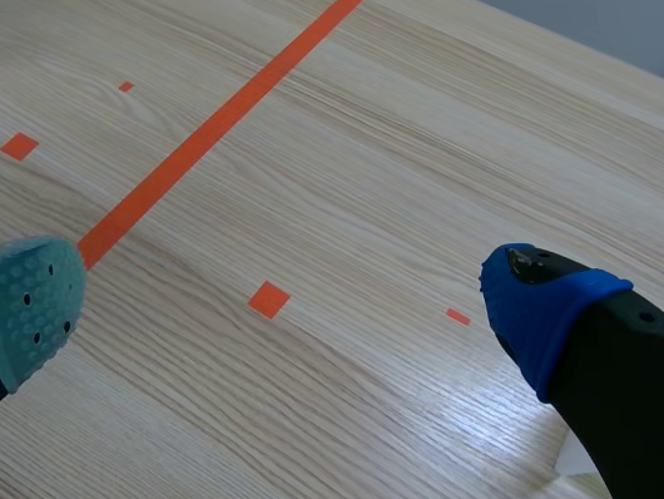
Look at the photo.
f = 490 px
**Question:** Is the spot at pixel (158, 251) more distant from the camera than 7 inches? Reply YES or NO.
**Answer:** YES.

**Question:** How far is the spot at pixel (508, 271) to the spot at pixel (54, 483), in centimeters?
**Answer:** Around 25.2 centimeters.

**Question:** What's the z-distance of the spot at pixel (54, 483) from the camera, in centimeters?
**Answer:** About 24.3 centimeters from the camera.

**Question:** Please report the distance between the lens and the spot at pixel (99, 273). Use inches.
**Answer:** Somewhere near 11.9 inches.

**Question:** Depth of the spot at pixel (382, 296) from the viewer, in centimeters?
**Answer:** About 31.4 centimeters.

